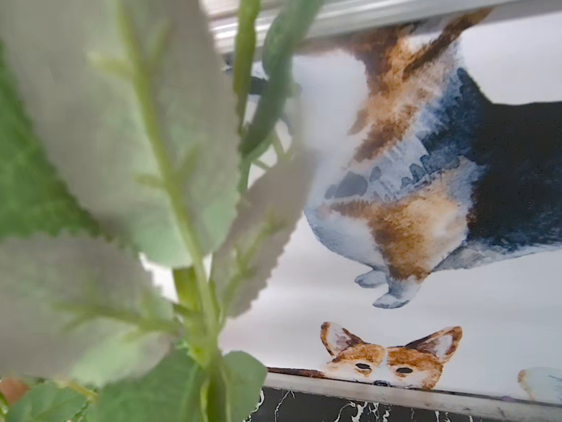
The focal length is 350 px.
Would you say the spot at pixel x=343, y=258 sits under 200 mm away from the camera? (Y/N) N
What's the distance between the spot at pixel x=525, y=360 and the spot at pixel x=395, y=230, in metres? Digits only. 0.22
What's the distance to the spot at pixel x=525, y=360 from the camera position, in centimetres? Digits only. 42
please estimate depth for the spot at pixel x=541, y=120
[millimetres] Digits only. 272
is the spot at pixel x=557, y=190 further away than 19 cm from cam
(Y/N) Y
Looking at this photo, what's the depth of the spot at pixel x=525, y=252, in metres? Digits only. 0.33
